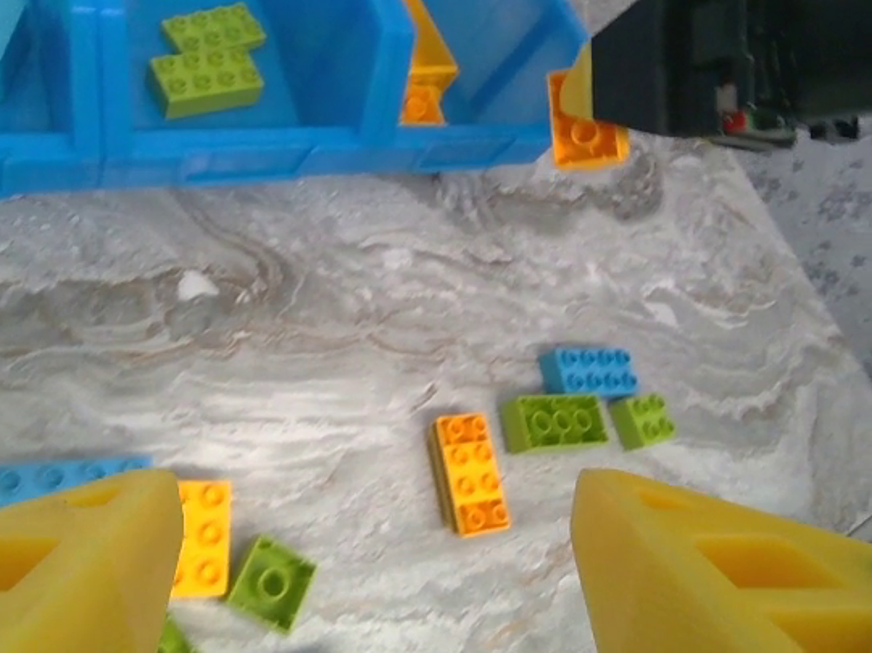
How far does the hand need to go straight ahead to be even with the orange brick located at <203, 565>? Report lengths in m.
About 0.121 meters.
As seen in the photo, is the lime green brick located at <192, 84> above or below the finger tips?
Above.
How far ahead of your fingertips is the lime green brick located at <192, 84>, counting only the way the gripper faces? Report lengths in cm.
About 32.0 centimeters.
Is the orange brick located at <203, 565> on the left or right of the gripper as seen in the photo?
Left.
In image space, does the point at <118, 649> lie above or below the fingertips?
Below.
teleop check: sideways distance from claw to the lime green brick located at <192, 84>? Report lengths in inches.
Left: 4.3 inches.
